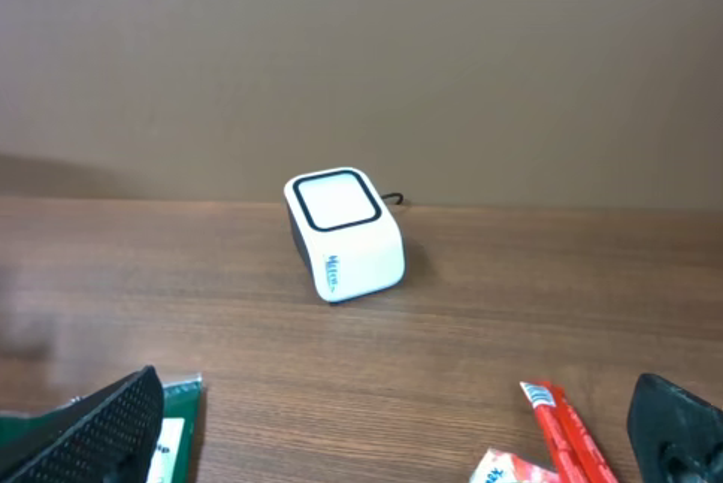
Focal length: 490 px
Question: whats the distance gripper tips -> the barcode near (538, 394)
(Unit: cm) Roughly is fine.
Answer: Approximately 25 centimetres.

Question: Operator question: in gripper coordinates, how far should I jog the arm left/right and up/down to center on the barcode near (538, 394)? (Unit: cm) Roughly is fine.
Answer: Right: 9 centimetres and down: 17 centimetres.

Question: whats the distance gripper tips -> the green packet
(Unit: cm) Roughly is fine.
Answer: Approximately 37 centimetres.

